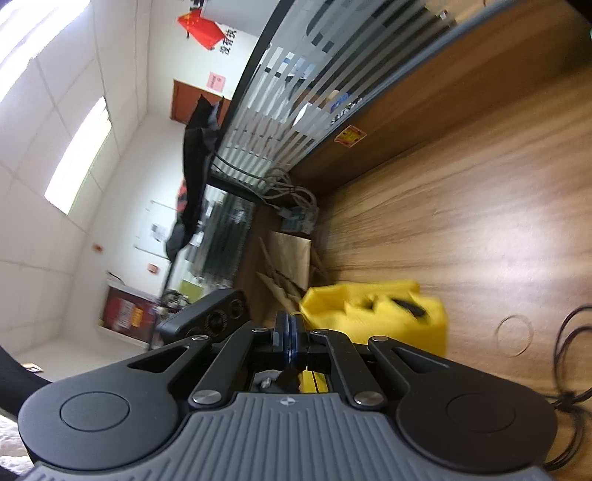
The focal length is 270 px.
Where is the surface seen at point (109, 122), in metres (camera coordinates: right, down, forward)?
(-2.107, -1.511, 2.496)

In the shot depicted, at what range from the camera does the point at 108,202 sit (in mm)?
3214

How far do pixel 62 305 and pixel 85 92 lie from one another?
2641mm

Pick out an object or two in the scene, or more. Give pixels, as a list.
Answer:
- thin wire ring (514, 337)
- yellow bag (377, 315)

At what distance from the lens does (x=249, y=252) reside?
2.990 ft

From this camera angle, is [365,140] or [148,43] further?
[148,43]

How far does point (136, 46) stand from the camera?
2.079 metres

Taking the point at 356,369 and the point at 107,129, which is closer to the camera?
the point at 356,369

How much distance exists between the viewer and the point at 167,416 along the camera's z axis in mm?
47

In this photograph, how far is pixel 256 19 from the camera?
167.3 centimetres

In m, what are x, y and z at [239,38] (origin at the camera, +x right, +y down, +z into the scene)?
(-0.502, -2.195, 2.200)

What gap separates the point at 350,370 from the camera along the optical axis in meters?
0.067

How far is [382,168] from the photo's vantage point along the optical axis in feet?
1.893

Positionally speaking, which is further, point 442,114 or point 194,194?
point 194,194

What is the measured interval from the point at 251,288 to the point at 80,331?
3.444 metres

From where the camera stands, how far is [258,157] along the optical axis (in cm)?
71.1

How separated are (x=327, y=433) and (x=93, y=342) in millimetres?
4045

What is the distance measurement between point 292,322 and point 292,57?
447 millimetres
